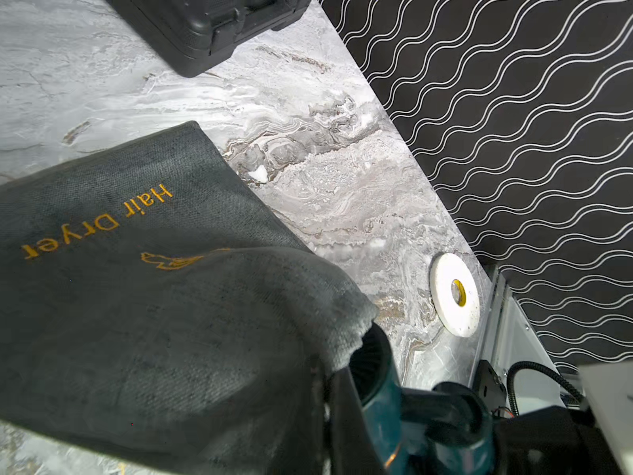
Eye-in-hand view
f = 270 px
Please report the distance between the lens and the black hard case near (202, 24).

22.4 centimeters.

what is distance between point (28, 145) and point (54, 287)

Estimated: 10.3 centimeters.

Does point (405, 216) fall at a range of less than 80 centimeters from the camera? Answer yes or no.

yes

